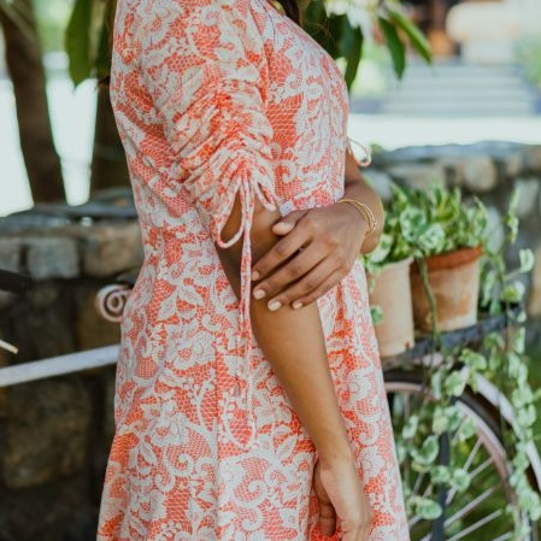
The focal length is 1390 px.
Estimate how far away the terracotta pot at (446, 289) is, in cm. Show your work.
Edge pixels: (447, 252), (447, 332)
Physical span ≈ 14.1 cm
Span in pixels = 332 - 252 = 80 px
Distance = focal length * physical span / span in pixels = 1390 * 14.1 / 80 = 245.0 cm
